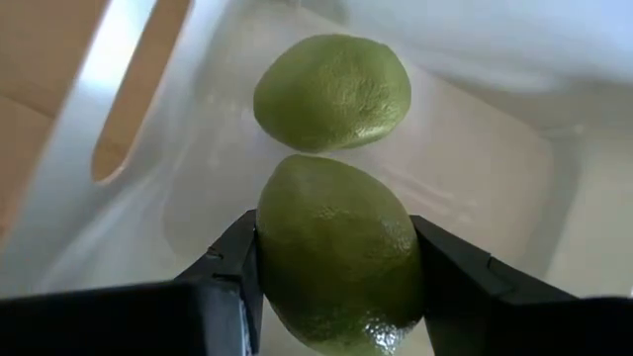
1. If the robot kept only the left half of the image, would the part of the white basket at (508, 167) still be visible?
No.
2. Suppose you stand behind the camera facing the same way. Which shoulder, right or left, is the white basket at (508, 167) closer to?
Right.
